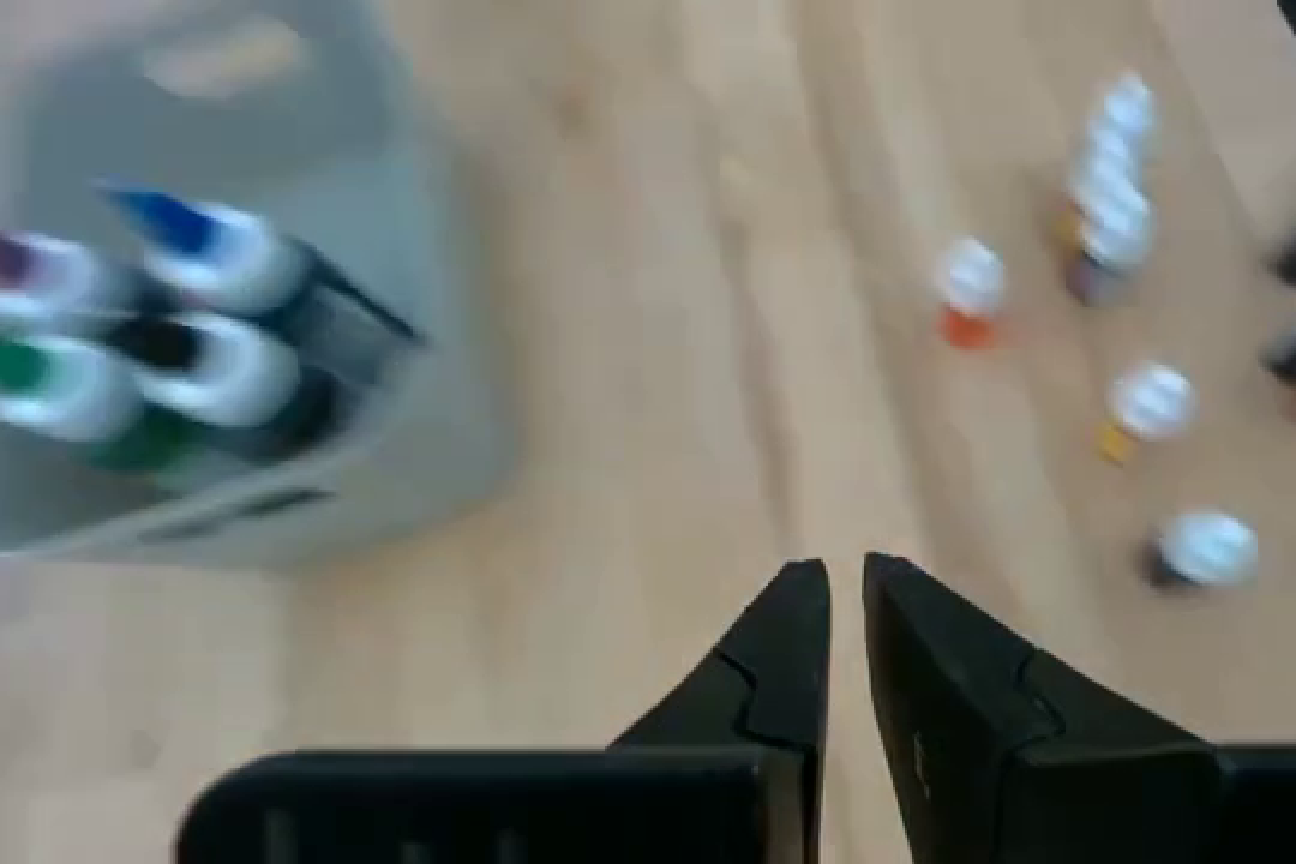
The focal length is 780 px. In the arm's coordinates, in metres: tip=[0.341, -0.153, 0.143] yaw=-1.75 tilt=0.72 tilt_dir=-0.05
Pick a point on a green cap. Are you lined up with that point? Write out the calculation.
Green cap: pixel (20, 363)
Where the gripper would land if lowered vertically: (850, 667)
Offset right in the image ~ -0.213 m
Offset up in the image ~ 0.070 m
Image right, in the arm's axes = (cos(yaw), sin(yaw)) = (cos(-1.75), sin(-1.75)) = (-0.178, -0.984)
Image up, in the arm's axes = (-sin(yaw), cos(yaw)) = (0.984, -0.178)
Move = offset right * image right + offset up * image up = -0.213 * (-0.178, -0.984) + 0.070 * (0.984, -0.178) = (0.107, 0.197) m
New position = tip + move = (0.341, -0.153) + (0.107, 0.197) = (0.448, 0.044) m
Length of the move = sqrt(0.107**2 + 0.197**2) = 0.224 m
Lined up (within 0.02 m)? 0.224 >= 0.02, so no
